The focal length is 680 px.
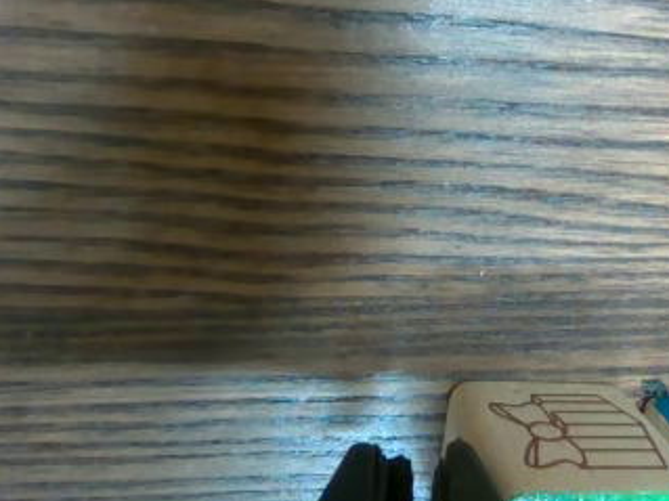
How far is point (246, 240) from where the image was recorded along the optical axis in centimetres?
10.5

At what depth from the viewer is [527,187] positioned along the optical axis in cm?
10.4

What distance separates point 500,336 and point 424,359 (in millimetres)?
13

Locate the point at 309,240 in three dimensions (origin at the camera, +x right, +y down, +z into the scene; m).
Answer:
(-0.004, -0.002, 0.105)

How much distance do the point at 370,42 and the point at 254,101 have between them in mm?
19

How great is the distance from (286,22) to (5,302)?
0.194ft

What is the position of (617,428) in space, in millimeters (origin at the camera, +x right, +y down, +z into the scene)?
(43, 27, 101)

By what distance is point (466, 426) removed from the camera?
0.105 meters

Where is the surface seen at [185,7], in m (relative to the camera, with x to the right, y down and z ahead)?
(-0.020, -0.033, 0.095)

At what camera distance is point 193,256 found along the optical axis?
0.106 meters

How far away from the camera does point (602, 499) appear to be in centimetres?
8.6

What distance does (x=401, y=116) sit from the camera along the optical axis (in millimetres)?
100

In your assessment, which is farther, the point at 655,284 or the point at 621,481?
the point at 655,284

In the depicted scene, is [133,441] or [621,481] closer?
[621,481]

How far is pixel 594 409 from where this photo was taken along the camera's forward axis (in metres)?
0.106

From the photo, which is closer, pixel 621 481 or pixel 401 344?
pixel 621 481

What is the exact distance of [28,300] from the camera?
10.7 centimetres

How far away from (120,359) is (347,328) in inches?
1.40

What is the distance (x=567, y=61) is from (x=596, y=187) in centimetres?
2.0

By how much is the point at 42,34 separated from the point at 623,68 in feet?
0.273

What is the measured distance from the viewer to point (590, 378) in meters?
0.114
